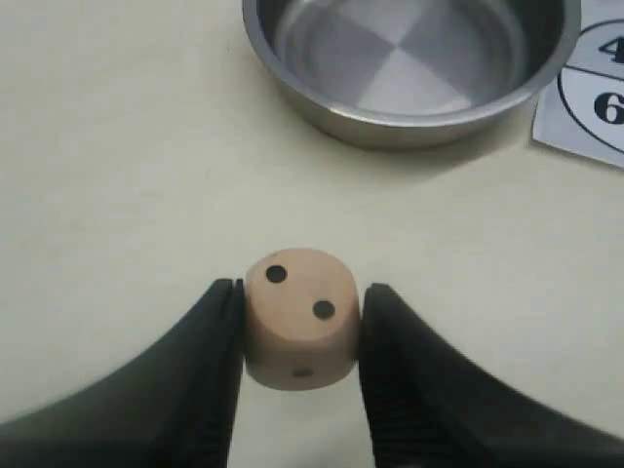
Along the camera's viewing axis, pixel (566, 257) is 24.0 centimetres out.
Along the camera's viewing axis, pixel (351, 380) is 22.2 centimetres out.
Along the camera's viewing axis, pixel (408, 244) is 24.9 centimetres out.
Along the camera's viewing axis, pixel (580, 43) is 29.6 centimetres out.
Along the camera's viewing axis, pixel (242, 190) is 27.0 centimetres out.
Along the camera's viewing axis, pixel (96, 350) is 23.6 centimetres out.
